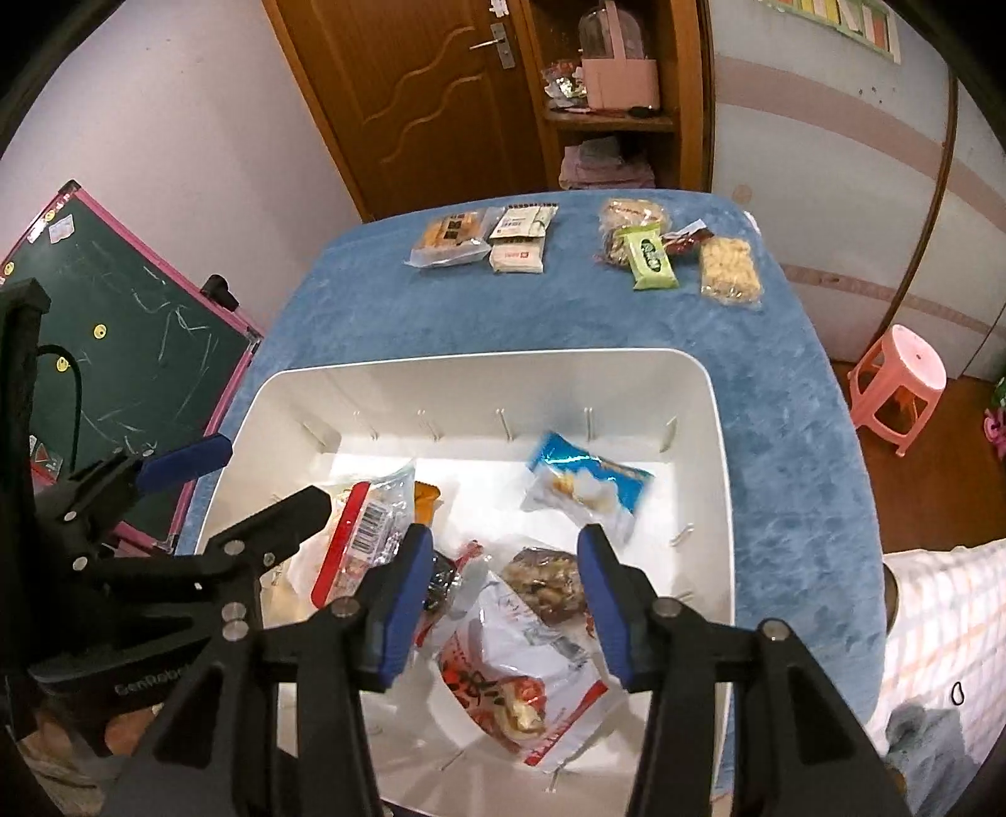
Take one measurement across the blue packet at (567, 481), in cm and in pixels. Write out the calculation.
Actual size ≈ 7.4 cm
Endpoints: (528, 467), (636, 507)
Size in the image = √((636 − 528)² + (507 − 467)²) = 115 px
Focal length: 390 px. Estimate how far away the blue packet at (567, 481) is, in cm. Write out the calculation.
Distance = focal length × actual size ÷ size in the image = 390 × 7.4 ÷ 115 = 25.1 cm
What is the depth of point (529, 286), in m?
0.377
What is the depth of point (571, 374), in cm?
22.4
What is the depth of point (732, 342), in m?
0.290
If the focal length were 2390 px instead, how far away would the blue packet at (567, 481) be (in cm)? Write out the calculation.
Distance = focal length × actual size ÷ size in the image = 2390 × 7.4 ÷ 115 = 153.8 cm
